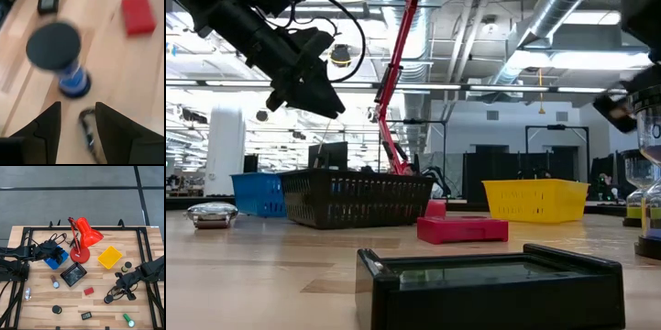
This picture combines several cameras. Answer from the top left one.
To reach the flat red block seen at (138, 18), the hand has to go right.
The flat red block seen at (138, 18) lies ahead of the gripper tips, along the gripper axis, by 12.3 centimeters.
